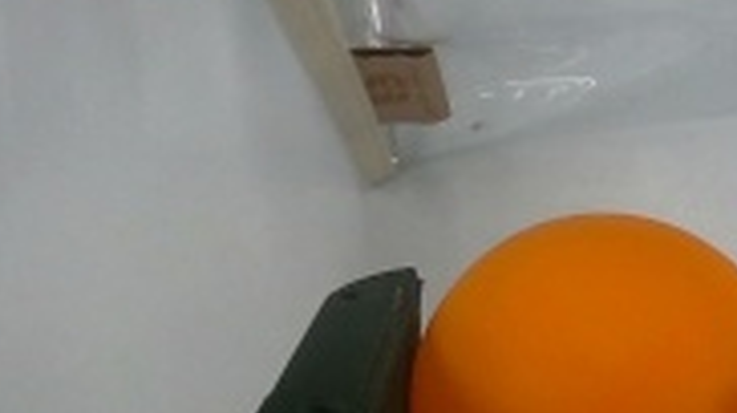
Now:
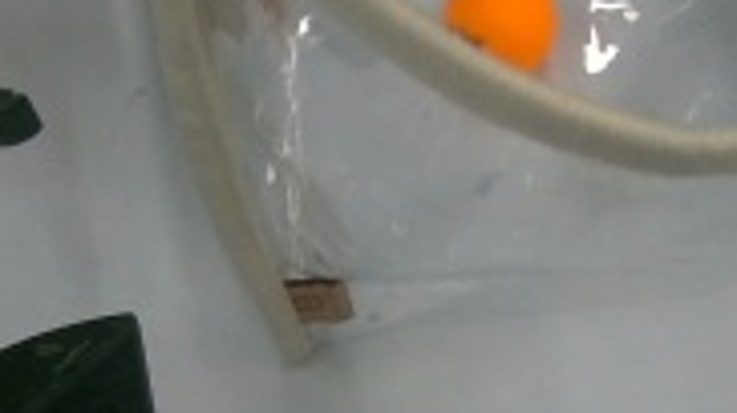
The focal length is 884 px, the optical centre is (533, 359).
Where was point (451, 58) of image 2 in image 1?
moved
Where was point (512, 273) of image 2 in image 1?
[663, 72]
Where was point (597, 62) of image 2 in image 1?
out of view
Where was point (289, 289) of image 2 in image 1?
[361, 65]
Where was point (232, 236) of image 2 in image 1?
out of view
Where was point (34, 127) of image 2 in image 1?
out of view
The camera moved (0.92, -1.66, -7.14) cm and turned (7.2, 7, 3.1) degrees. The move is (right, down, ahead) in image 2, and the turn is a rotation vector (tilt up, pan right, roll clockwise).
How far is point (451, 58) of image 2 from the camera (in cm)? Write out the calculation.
In image 1: it moved, so can't triangulate
Depth ≈ 10.5 cm
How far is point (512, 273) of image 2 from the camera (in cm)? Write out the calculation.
In image 1: (663, 72)
Lens distortion: small
Without the rotation = (663, 72) rotated by (-7.2, -7, -3.1) degrees = (540, 189)
Shift in y = 189 - 273 = -84 px
Pixels from centre = 189 - 359 = -170 px
Depth = (focal length * move down - pixels from centre * move ahead) / shift = (884 * (-1.66) - (-170) * (-7.14)) / (-84) = (-1467.44 - 1213.8) / (-84) = -2681.24 / (-84) = 31.9 cm
